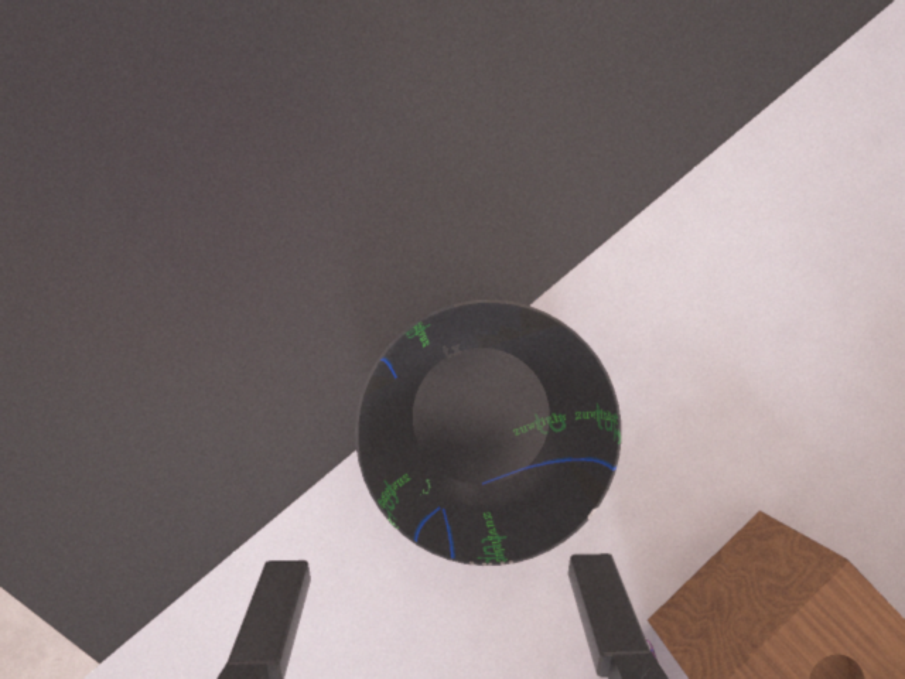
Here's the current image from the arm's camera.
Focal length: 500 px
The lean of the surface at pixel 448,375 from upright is 90°.
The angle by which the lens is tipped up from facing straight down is 1°.
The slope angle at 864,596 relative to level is 0°.
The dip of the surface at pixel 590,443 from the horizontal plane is 66°.
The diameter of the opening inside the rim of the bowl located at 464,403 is 8.9cm.
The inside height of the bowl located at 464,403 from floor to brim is 3.5cm.
